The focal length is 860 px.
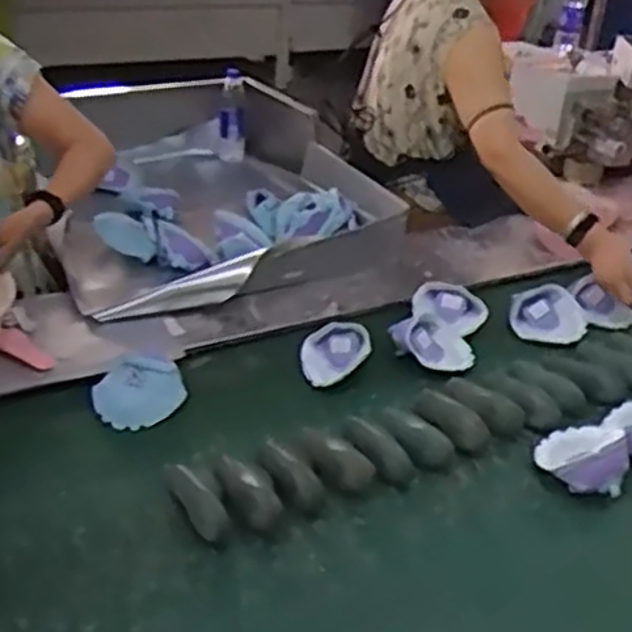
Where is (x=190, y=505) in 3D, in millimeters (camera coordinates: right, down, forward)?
(-166, 251, 1135)

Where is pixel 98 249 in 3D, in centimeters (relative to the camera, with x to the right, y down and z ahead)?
(-42.9, -13.1, 167.7)

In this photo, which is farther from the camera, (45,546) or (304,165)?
(304,165)

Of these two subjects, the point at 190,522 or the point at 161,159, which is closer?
the point at 190,522

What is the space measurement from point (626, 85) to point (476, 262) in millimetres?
712

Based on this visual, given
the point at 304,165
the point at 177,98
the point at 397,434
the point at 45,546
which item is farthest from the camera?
the point at 177,98

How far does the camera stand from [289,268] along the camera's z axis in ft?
5.460

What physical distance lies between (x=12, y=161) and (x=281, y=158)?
2.618ft

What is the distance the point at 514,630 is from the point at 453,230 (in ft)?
3.530

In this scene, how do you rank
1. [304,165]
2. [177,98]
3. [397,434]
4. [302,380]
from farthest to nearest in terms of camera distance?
[177,98], [304,165], [302,380], [397,434]

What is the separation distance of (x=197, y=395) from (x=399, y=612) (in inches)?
18.84

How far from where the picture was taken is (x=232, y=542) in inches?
43.29

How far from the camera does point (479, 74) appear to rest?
179.9cm

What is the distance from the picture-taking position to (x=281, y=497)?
3.840 feet

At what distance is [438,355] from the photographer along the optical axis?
1.498 m

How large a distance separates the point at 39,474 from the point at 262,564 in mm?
375

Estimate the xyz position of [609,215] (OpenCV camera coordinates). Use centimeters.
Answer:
(68.4, -23.5, 201.9)

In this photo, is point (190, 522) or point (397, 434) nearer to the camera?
point (190, 522)

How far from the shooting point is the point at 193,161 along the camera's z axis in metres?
2.254

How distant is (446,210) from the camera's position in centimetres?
201.4

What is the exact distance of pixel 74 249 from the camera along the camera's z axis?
1682 mm

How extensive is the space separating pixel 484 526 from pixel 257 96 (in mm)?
1339

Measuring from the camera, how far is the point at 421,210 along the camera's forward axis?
1.961m
